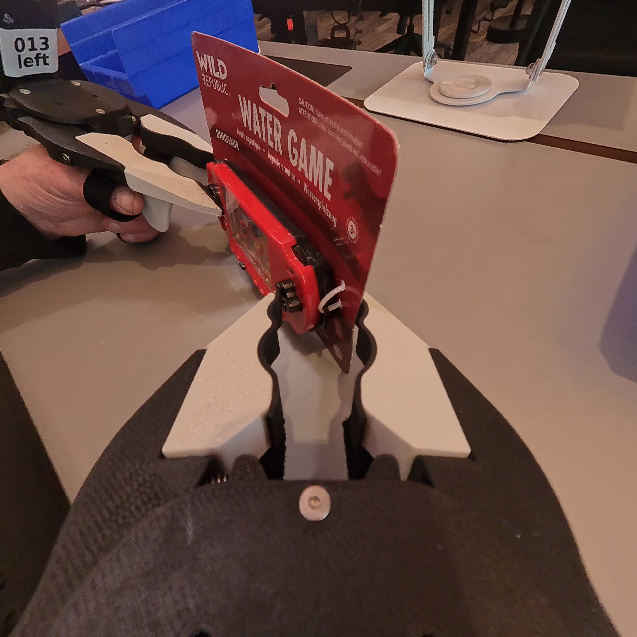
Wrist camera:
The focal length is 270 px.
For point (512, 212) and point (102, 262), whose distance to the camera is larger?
point (102, 262)

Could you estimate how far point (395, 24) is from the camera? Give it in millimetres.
2769 millimetres

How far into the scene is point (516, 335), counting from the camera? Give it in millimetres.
185 millimetres

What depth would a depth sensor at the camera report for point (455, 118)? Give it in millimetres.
327 millimetres

